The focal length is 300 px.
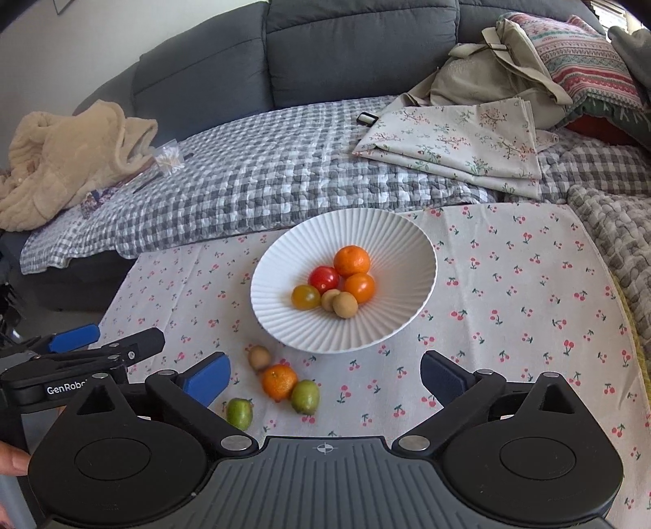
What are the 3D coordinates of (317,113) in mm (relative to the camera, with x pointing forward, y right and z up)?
(719, -23, 447)

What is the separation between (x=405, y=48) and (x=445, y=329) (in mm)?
754

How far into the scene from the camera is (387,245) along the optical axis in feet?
1.222

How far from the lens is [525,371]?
243 mm

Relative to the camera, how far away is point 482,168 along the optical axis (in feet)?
1.305

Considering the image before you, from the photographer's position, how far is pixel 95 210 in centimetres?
76.7

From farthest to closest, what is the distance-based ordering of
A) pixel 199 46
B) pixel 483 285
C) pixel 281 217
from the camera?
pixel 199 46 → pixel 281 217 → pixel 483 285

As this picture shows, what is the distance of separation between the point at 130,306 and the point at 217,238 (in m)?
0.206

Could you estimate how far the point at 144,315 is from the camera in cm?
43.8

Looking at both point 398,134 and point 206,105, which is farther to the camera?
point 206,105

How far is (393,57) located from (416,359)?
77.4cm

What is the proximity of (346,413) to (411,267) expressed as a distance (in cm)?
17.3

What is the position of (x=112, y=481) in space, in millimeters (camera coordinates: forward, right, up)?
(37, -40, -37)

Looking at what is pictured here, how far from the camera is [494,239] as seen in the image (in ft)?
1.166

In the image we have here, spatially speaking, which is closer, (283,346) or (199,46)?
(283,346)

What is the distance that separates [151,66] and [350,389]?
1.315 m

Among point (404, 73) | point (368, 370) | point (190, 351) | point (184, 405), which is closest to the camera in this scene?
point (184, 405)

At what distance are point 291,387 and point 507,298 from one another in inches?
10.04

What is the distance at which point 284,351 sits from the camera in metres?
0.337

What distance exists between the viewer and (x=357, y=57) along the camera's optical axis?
2.195 ft

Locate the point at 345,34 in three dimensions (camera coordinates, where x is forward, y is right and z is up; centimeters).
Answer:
(64.7, 5.3, 69.7)

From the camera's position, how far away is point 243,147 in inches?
25.12

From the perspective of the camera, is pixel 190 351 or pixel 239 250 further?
pixel 239 250
